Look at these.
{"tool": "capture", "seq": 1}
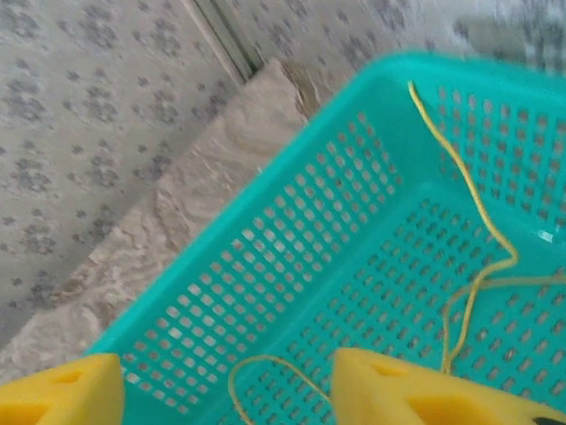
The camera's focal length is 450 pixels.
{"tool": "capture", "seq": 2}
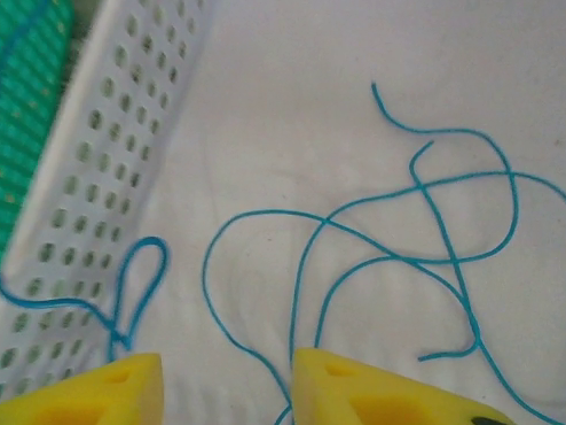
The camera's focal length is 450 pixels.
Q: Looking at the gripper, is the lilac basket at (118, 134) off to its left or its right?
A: Left.
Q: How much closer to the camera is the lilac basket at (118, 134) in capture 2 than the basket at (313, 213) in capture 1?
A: 12.3 cm.
